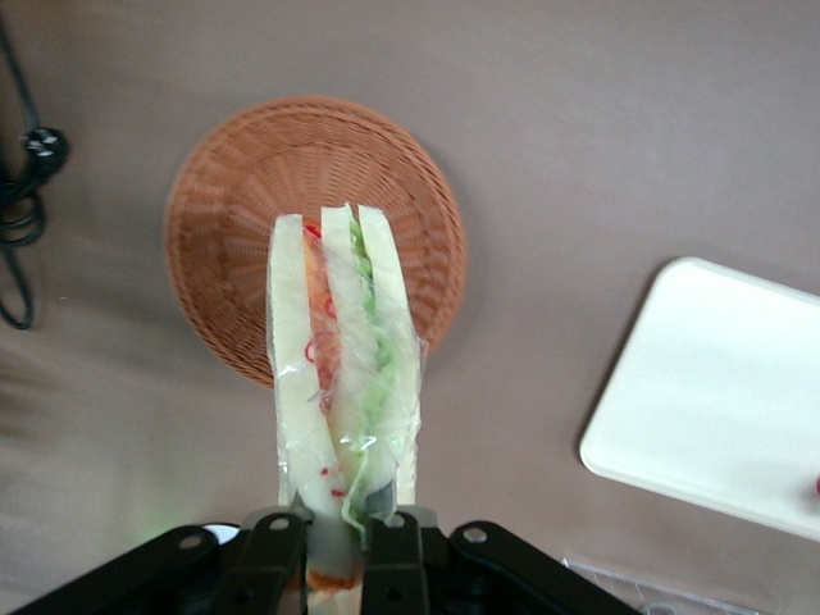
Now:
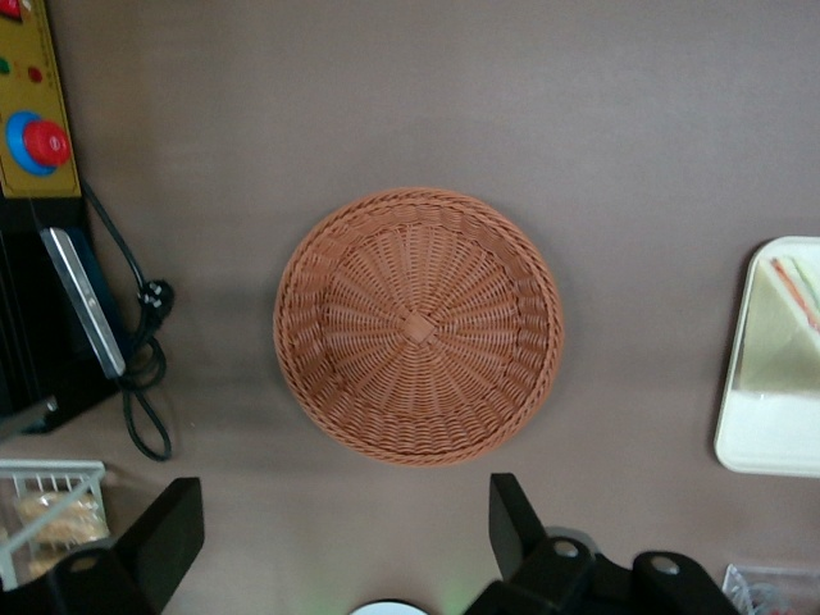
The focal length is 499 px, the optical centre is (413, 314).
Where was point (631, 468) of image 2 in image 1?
[498, 447]
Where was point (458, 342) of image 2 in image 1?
hidden
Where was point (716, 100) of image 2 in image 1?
[669, 105]
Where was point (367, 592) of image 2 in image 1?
[214, 513]
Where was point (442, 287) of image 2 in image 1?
hidden
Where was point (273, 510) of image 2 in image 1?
[131, 408]
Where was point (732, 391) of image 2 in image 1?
[609, 396]
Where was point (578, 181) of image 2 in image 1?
[518, 148]
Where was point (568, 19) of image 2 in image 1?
out of view
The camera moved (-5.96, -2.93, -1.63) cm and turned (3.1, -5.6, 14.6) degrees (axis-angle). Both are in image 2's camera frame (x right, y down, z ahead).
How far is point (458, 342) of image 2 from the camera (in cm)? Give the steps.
Same point in image 1: hidden, so can't triangulate
Depth ≈ 54.9 cm
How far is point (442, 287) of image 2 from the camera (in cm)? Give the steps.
Same point in image 1: hidden, so can't triangulate
Depth ≈ 53.5 cm
